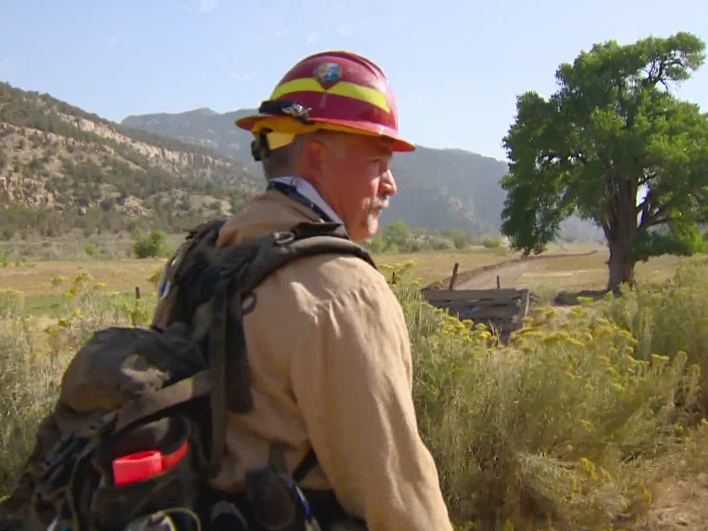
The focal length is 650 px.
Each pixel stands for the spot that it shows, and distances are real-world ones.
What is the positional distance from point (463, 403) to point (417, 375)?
1.29 ft

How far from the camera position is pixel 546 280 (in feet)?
113

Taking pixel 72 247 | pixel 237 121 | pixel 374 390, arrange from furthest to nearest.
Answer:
pixel 72 247 > pixel 237 121 > pixel 374 390

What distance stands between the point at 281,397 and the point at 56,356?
12.8 feet

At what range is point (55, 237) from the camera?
6434cm

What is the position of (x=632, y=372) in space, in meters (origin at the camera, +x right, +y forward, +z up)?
(2.18, 5.19, -0.84)

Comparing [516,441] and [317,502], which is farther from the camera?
[516,441]

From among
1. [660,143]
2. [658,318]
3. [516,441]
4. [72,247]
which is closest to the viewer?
[516,441]

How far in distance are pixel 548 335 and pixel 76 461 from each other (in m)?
3.91

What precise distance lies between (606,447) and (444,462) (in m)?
1.20

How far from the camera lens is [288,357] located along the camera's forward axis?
1.30m

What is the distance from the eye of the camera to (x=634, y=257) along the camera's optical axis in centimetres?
2288

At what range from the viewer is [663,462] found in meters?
4.62

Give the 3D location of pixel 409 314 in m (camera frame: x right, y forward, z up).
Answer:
(0.43, 5.03, -0.38)

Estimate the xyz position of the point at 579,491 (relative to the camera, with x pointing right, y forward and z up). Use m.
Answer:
(1.44, 4.23, -1.45)

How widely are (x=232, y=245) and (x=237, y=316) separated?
0.92 feet

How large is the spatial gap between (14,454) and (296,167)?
150 inches

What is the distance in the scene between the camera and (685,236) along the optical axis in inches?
895

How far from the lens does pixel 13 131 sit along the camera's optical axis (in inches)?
3017

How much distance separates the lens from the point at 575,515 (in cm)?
413

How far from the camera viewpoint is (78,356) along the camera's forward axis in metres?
1.35

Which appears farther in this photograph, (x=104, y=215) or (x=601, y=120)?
(x=104, y=215)

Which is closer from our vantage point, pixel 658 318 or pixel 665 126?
pixel 658 318
